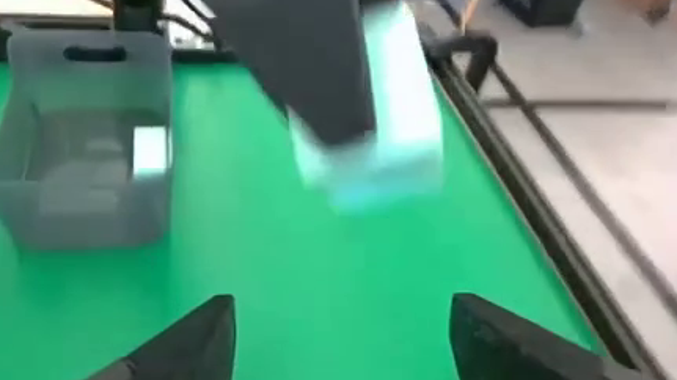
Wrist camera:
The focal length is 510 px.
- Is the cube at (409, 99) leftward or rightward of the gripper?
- Right for the cube at (409, 99).
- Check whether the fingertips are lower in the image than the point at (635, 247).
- Yes.
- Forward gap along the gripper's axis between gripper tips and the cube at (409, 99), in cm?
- Looks like 0.7 cm.
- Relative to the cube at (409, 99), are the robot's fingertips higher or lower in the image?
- In the image, the robot's fingertips appear lower than the cube at (409, 99).
